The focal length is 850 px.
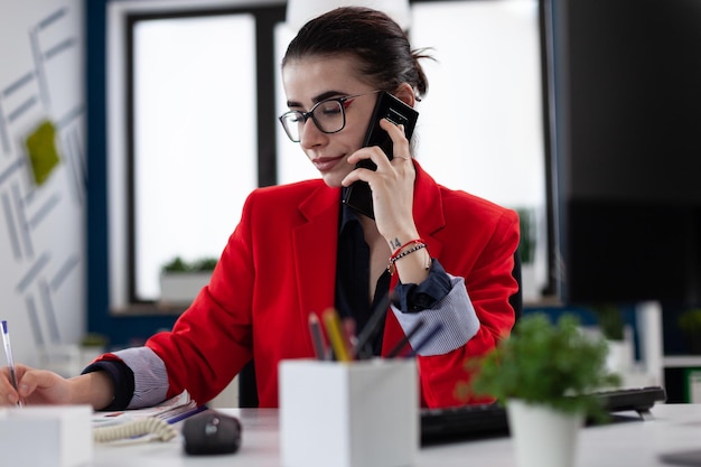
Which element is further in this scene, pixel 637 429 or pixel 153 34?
pixel 153 34

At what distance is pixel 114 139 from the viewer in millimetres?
4383

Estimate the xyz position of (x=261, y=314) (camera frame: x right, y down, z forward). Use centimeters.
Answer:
(-16, 14, 149)

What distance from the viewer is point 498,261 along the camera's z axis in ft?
4.84

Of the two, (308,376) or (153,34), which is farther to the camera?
(153,34)

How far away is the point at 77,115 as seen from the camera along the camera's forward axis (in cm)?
429

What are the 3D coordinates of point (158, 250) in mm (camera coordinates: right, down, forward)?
(-1010, 88, 4449)

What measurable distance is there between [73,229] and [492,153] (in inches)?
84.0

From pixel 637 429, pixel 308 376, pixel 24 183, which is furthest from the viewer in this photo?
pixel 24 183

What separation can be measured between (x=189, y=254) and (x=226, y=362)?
295cm

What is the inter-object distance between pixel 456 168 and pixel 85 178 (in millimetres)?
1900

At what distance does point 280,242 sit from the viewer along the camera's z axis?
1.55m

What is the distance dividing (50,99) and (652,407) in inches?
139

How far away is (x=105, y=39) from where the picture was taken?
14.4 feet

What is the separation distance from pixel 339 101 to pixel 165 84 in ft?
10.5

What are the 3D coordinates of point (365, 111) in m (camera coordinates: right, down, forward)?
(0.03, -0.22, 1.50)

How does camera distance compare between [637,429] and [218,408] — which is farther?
[218,408]

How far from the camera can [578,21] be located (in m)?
0.81

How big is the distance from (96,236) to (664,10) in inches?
152

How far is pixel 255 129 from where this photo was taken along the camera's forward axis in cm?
440

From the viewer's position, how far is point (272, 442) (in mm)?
950

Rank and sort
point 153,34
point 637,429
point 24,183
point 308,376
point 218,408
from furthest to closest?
1. point 153,34
2. point 24,183
3. point 218,408
4. point 637,429
5. point 308,376

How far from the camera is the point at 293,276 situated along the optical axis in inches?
59.2
